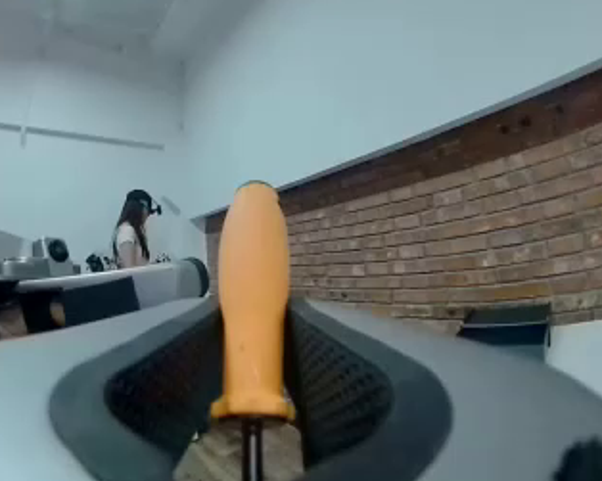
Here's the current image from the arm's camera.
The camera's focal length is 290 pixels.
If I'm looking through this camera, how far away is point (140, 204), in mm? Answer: 1849
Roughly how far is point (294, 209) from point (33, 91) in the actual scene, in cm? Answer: 242.6
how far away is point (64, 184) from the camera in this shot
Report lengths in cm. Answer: 183.7
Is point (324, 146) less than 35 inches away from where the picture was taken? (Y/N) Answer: N.
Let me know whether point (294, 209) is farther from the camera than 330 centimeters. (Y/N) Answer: N.
